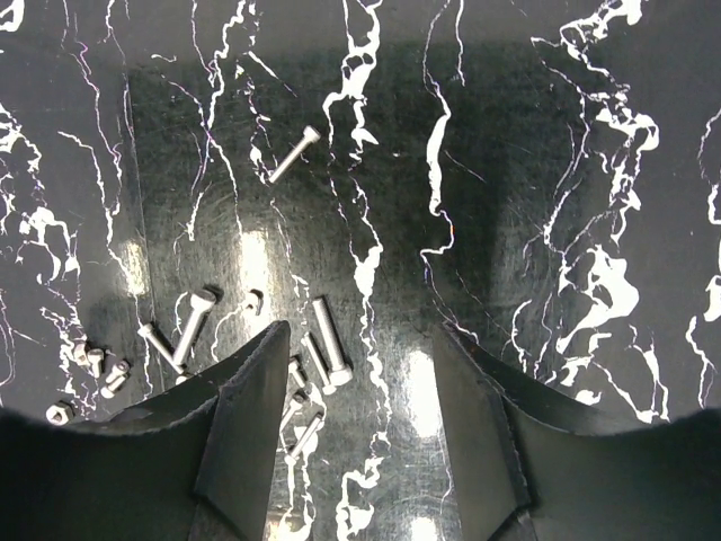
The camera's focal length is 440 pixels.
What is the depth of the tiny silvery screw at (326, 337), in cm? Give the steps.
True size ≈ 5.0 cm
Edges: (312, 301), (344, 384)
Size in the image = √((344 - 312)² + (384 - 301)²) = 89 px
Distance = focal length · true size / size in the image = 440 · 5.0 / 89 = 24.7 cm
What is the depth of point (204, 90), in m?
0.226
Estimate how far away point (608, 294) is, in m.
0.225
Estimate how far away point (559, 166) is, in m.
0.214
